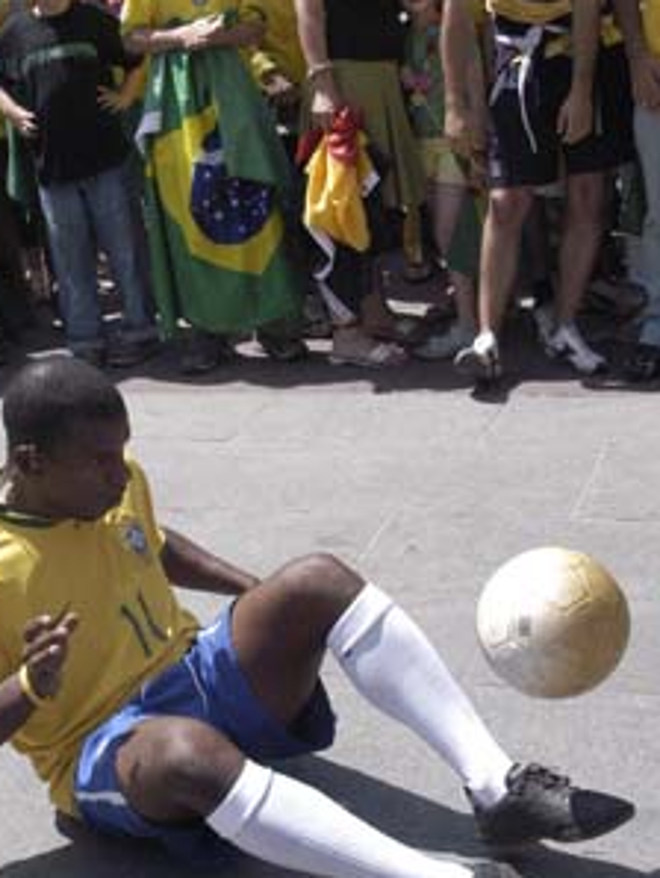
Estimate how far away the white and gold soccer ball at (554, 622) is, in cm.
331.1
